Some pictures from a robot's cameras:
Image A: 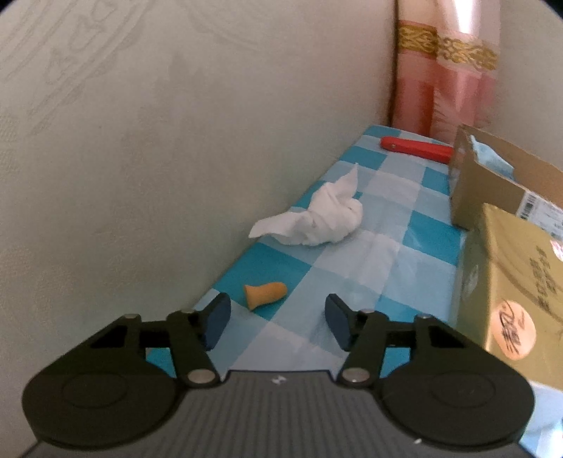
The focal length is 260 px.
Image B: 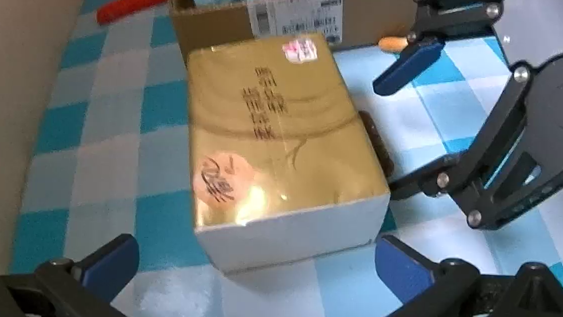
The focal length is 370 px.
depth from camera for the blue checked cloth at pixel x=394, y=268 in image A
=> The blue checked cloth at pixel x=394, y=268 in image A sits about 7.4 inches away.
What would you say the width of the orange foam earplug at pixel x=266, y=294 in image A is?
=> roughly 0.6 inches
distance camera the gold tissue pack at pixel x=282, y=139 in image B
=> Estimated at 7.5 inches.
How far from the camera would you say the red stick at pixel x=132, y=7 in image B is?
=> I'd say 15.6 inches.
